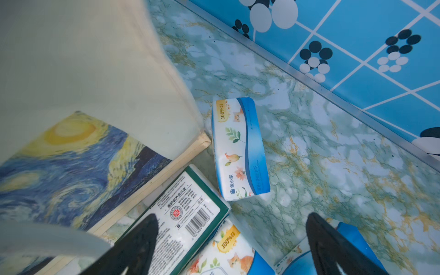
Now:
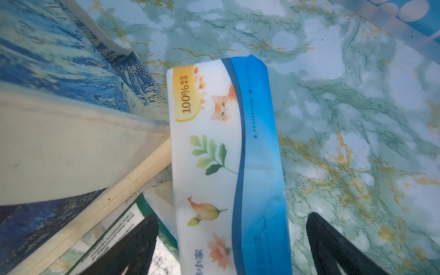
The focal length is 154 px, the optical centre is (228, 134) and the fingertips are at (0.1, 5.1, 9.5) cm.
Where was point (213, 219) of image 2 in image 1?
[237, 160]
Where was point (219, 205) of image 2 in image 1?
[239, 154]
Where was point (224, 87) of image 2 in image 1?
[238, 109]
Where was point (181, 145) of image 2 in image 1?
[221, 131]
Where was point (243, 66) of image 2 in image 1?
[245, 101]
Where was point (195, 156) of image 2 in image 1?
[227, 136]
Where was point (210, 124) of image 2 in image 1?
[233, 123]
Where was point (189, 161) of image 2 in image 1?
[225, 137]
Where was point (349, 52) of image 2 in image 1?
[291, 96]
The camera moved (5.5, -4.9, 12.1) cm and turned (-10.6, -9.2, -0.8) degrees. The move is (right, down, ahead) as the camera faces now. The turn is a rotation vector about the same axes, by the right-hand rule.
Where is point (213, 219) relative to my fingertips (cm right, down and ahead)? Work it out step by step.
Same point in image 1: (237, 160)
Lens distortion: small
With the camera's turn undone = (237, 160) rotated by (10.6, 9.2, 0.8) degrees = (262, 132)
Disparity in y = 132 − 219 = -87 px
Pixels from centre = 132 − 134 = -2 px
Depth = (focal length × move down − pixels from centre × move ahead) ÷ disparity = (154 × (-4.9) − (-2) × 12.1) ÷ (-87) = (-754.6 − (-24.2)) ÷ (-87) = -730.4 ÷ (-87) = 8.4 cm
Right of the camera ≈ -0.8 cm
Down from the camera ≈ 4.3 cm
From the fingertips = (right, down, depth) − fingertips = (-0.8, 4.3, 8.4) − (0.1, 5.1, 9.5) = (-0.9, -0.8, -1.1) cm
Is that point where the fingertips would close? maybe
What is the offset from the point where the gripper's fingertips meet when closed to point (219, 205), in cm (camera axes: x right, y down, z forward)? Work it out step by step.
Same point in image 1: (239, 154)
Lens distortion: small
With the camera's turn undone = (239, 154) rotated by (10.6, 9.2, 0.8) degrees = (264, 126)
Disparity in y = 126 − 205 = -79 px
Pixels from centre = 126 − 134 = -8 px
Depth = (focal length × move down − pixels from centre × move ahead) ÷ disparity = (154 × (-4.9) − (-8) × 12.1) ÷ (-79) = (-754.6 − (-96.8)) ÷ (-79) = -657.8 ÷ (-79) = 8.3 cm
Right of the camera ≈ -0.5 cm
Down from the camera ≈ 3.6 cm
From the fingertips = (right, down, depth) − fingertips = (-0.5, 3.6, 8.3) − (0.1, 5.1, 9.5) = (-0.6, -1.5, -1.2) cm
Is that point where the fingertips would close? no
